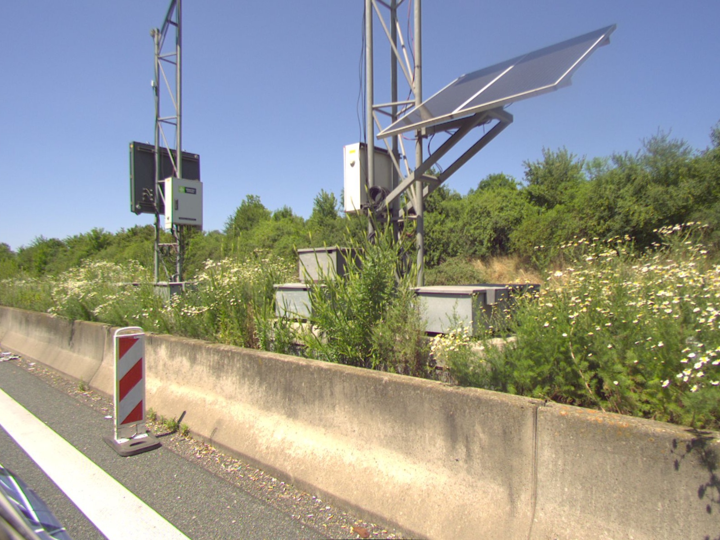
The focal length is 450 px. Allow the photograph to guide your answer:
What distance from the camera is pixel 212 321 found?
5.66 metres

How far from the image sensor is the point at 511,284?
3203 millimetres

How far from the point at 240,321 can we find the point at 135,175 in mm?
4132

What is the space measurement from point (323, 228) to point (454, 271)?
1844cm

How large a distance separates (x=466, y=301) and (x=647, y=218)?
25085mm

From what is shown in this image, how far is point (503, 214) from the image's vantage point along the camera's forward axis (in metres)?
29.0

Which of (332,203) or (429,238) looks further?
(332,203)

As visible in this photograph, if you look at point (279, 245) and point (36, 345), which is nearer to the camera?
point (36, 345)

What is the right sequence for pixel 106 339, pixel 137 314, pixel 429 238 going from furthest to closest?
pixel 429 238, pixel 106 339, pixel 137 314

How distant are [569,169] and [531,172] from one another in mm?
2434

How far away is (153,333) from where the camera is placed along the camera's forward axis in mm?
5518

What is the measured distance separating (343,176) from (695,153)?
26.5m

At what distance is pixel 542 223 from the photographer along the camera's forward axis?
26176 mm

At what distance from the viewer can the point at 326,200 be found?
44730mm

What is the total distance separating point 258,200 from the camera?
2827 inches

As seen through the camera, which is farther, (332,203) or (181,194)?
(332,203)

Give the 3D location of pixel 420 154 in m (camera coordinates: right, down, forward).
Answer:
(0.53, -0.97, 3.84)

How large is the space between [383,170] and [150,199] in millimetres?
4741

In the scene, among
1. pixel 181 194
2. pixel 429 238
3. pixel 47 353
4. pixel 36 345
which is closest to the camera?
pixel 181 194

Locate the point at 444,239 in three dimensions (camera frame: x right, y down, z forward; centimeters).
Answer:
(586, -205, 3090)

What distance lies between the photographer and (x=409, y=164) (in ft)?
12.9

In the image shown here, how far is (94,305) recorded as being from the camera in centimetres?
686

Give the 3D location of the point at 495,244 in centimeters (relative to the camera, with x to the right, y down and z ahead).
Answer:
(926, -169, 3022)
